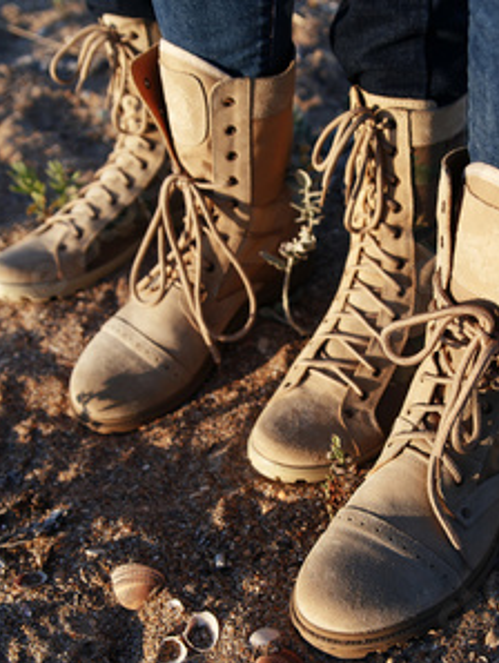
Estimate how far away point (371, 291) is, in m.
0.782
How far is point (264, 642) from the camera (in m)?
0.700
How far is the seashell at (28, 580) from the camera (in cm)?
73.8
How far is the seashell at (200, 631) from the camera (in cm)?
71.1
